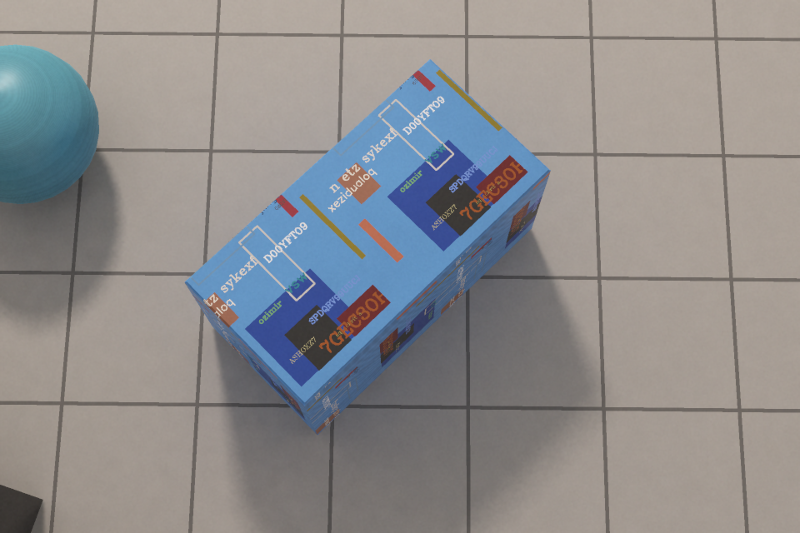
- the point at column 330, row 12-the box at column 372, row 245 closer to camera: the box at column 372, row 245
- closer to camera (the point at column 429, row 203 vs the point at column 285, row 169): the point at column 429, row 203
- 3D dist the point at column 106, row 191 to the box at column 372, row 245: 15 cm
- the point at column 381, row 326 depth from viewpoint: 47 cm
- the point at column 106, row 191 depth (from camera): 56 cm
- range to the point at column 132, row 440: 53 cm
